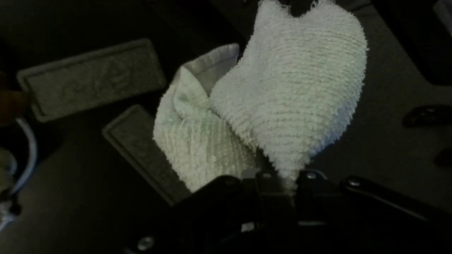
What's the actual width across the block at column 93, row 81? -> I'd say 5.5 centimeters.
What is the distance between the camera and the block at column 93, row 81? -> 26.8 centimeters or so.
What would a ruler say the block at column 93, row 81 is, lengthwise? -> Around 12.9 centimeters long.
